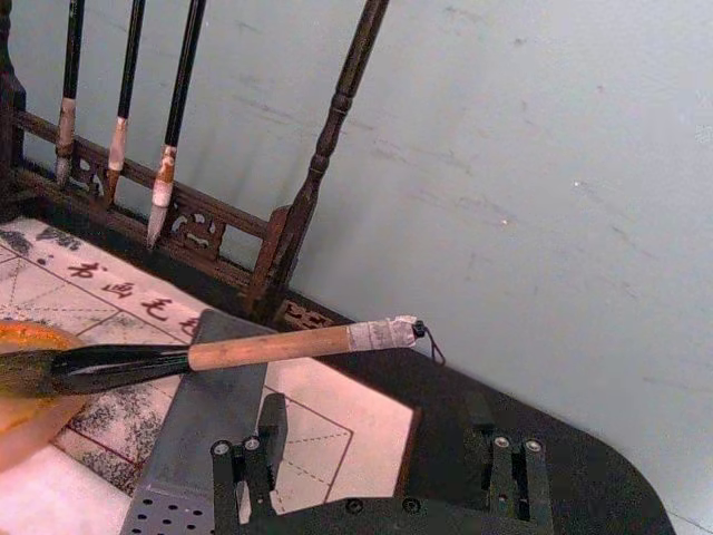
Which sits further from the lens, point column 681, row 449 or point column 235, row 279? point column 681, row 449
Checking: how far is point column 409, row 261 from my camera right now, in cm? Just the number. 42.2
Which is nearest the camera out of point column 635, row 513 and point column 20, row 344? point column 20, row 344
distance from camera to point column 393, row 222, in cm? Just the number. 41.3
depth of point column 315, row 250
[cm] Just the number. 44.6
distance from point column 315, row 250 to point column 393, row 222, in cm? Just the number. 8.7
